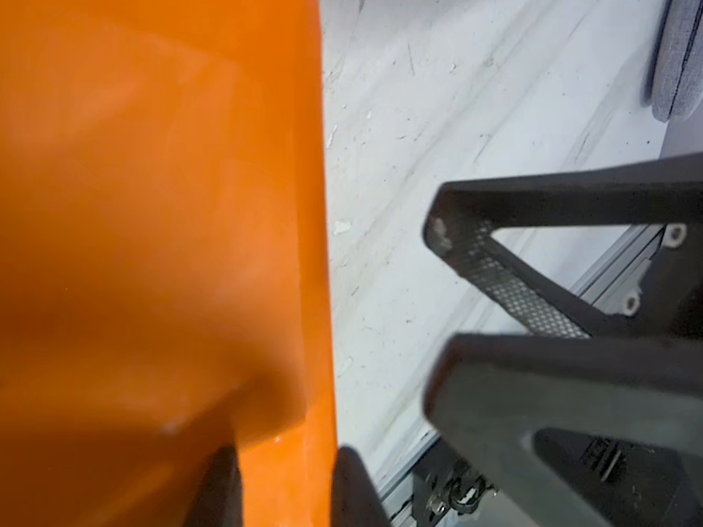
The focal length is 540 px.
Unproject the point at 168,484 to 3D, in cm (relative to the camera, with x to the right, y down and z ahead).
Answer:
(-3.2, 3.4, 9.6)

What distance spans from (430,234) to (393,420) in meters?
0.21

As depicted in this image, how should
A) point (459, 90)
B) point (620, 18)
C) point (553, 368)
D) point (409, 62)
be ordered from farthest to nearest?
1. point (620, 18)
2. point (459, 90)
3. point (409, 62)
4. point (553, 368)

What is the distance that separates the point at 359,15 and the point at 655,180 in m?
0.10

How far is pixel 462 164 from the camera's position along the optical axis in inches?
10.56

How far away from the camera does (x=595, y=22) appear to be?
0.31 meters

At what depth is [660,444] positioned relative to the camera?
3.21 inches

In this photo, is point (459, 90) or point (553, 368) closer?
point (553, 368)

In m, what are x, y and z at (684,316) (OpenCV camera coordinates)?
(0.075, 0.010, 0.136)

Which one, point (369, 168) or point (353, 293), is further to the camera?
point (353, 293)

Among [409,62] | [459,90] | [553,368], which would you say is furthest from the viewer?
[459,90]

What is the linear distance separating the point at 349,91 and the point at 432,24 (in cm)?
4.9

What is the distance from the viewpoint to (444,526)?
454mm

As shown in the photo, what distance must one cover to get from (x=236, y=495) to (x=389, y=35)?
157mm

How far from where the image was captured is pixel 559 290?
0.14m

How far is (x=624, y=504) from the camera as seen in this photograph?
0.10 meters

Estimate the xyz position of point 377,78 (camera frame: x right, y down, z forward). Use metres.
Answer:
(0.009, -0.065, 0.198)

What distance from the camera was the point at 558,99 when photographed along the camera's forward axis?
0.32 metres

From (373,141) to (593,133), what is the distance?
230mm

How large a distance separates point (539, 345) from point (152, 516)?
68 mm

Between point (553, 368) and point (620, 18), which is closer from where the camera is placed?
point (553, 368)

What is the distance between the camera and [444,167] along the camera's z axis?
25.7 cm

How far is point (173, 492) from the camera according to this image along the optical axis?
3.80 inches
